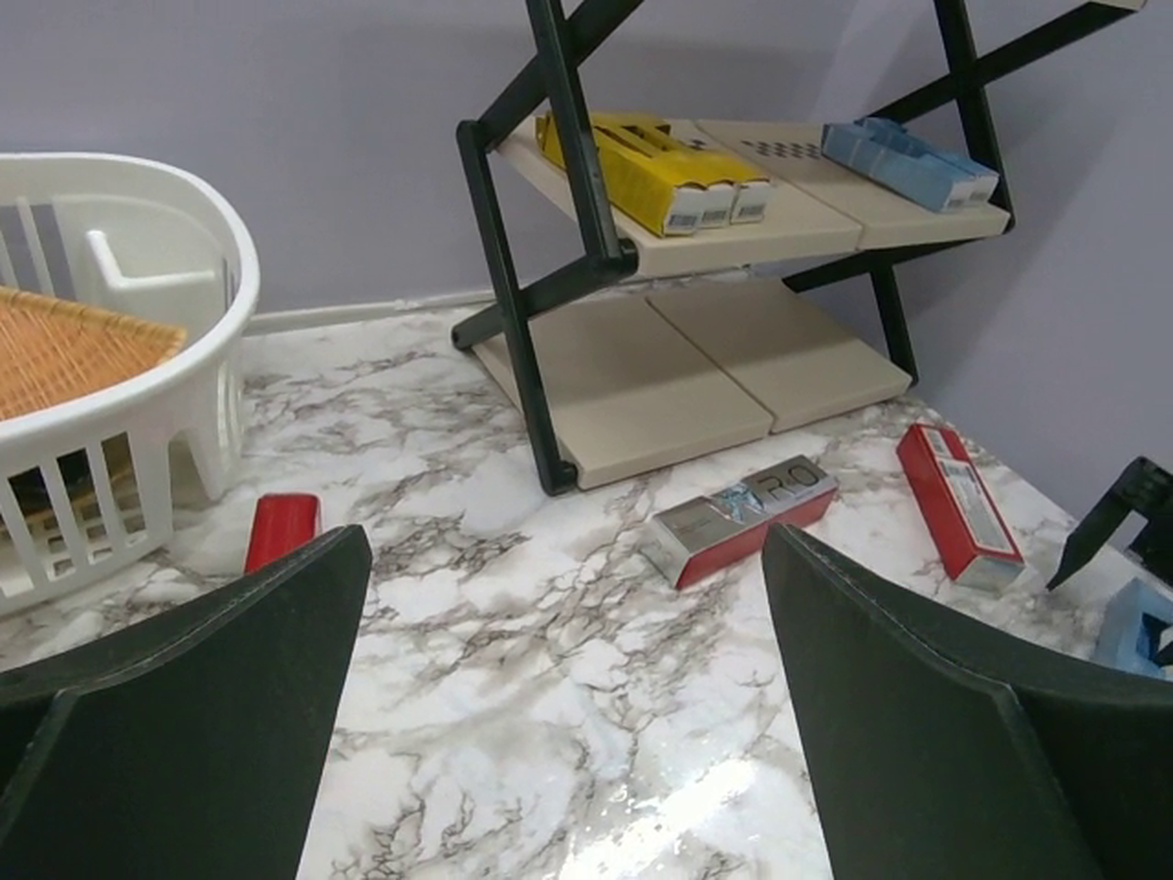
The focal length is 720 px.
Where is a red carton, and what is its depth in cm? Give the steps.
Pixel: (972, 536)
Edges: (927, 521), (987, 491)
Size in the image = sqrt((987 - 927)^2 + (521 - 491)^2) = 67 px
Physical size ≈ 6.3 cm
Depth = focal length * physical size / size in the image = 720 * 6.3 / 67 = 67.7 cm
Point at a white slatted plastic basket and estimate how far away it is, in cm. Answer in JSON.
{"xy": [120, 233], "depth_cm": 57.9}
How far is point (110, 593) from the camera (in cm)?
46.0
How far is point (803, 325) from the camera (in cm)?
88.6
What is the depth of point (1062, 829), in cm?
5.9
